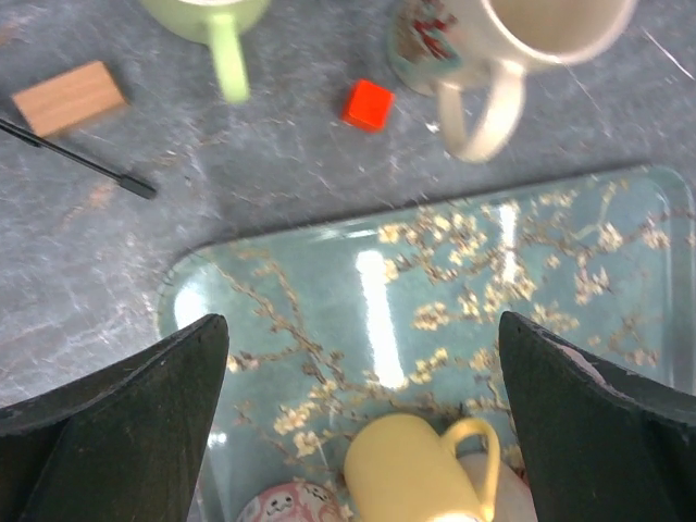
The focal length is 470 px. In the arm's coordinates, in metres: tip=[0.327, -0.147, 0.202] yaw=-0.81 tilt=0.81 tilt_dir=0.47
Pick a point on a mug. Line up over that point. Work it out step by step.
Mug: pixel (409, 486)
Spot straight below the gripper: (287, 260)
Gap right in the picture ≈ 0.064 m
Gap up in the picture ≈ -0.138 m
Picture right, in the arm's axes = (cos(yaw), sin(yaw)) = (cos(-0.81), sin(-0.81)) = (0.689, -0.724)
Picture up, in the arm's axes = (-sin(yaw), cos(yaw)) = (0.724, 0.689)
Move = gap right × picture right + gap up × picture up = 0.064 × (0.689, -0.724) + (-0.138) × (0.724, 0.689) = (-0.056, -0.141) m
Target = tip + move = (0.327, -0.147) + (-0.056, -0.141) = (0.271, -0.288) m
Length of the move = √((-0.056)² + (-0.141)²) = 0.152 m
Lined up already (within 0.02 m)? 0.152 ≥ 0.02, so no
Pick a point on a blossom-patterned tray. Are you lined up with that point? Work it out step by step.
Blossom-patterned tray: pixel (361, 303)
Spot straight below the gripper: (287, 260)
Gap right in the picture ≈ 0.054 m
Gap up in the picture ≈ -0.035 m
Picture right, in the arm's axes = (cos(yaw), sin(yaw)) = (cos(-0.81), sin(-0.81)) = (0.689, -0.724)
Picture up, in the arm's axes = (-sin(yaw), cos(yaw)) = (0.724, 0.689)
Move = gap right × picture right + gap up × picture up = 0.054 × (0.689, -0.724) + (-0.035) × (0.724, 0.689) = (0.012, -0.063) m
Target = tip + move = (0.327, -0.147) + (0.012, -0.063) = (0.339, -0.210) m
Length of the move = √(0.012² + (-0.063)²) = 0.064 m
Lined up (within 0.02 m)? 0.064 ≥ 0.02, so no
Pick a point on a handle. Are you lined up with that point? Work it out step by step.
Handle: pixel (476, 147)
Spot straight below the gripper: (287, 260)
Gap right in the picture ≈ 0.083 m
Gap up in the picture ≈ 0.066 m
Picture right, in the arm's axes = (cos(yaw), sin(yaw)) = (cos(-0.81), sin(-0.81)) = (0.689, -0.724)
Picture up, in the arm's axes = (-sin(yaw), cos(yaw)) = (0.724, 0.689)
Move = gap right × picture right + gap up × picture up = 0.083 × (0.689, -0.724) + 0.066 × (0.724, 0.689) = (0.105, -0.015) m
Target = tip + move = (0.327, -0.147) + (0.105, -0.015) = (0.432, -0.162) m
Length of the move = √(0.105² + (-0.015)²) = 0.106 m
Lined up (within 0.02 m)? 0.106 ≥ 0.02, so no
